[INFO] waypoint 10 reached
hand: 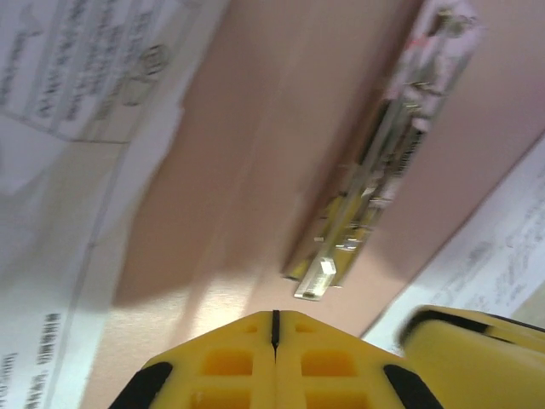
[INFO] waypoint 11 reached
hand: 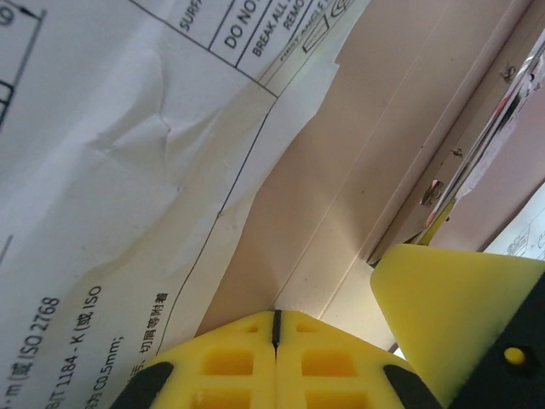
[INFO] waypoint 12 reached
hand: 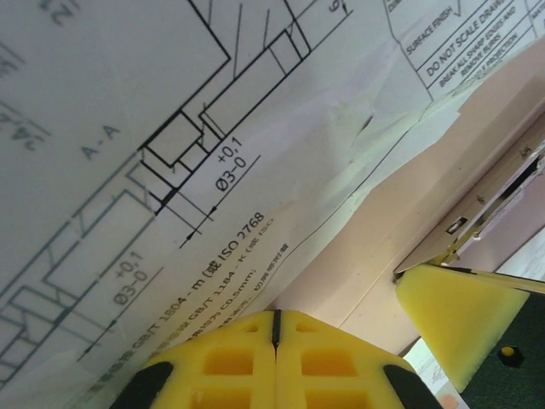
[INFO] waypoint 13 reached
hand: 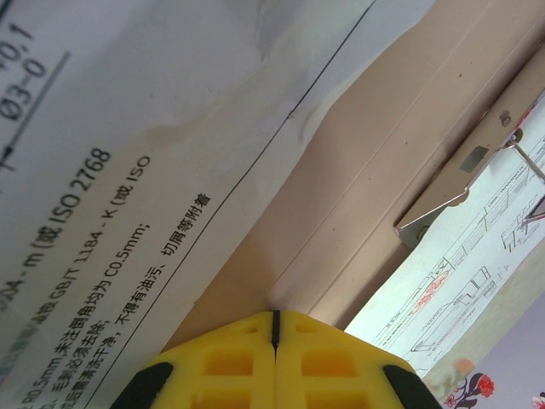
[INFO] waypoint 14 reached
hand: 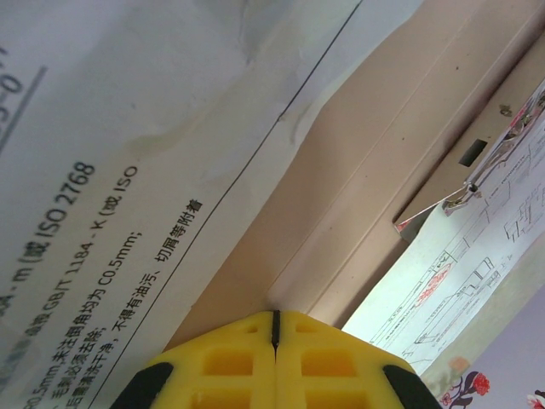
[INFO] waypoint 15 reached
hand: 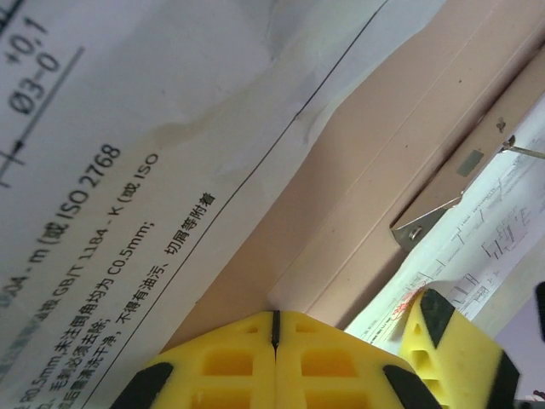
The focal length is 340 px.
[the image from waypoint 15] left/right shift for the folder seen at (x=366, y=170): 23 mm right
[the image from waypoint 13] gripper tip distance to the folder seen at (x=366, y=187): 43 mm
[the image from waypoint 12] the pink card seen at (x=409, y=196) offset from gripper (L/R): 41 mm right
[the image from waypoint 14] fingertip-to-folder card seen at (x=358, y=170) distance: 45 mm
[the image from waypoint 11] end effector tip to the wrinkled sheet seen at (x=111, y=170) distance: 61 mm
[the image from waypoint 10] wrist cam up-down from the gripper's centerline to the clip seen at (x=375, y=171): 28 mm up
